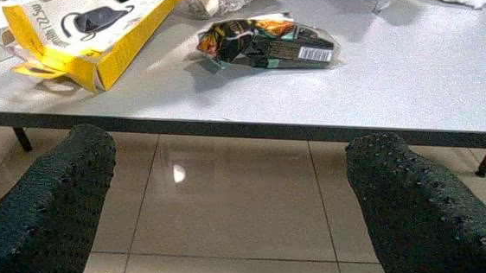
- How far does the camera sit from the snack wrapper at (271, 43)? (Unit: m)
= 0.283
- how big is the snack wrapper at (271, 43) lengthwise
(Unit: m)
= 0.115
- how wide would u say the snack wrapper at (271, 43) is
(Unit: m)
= 0.043
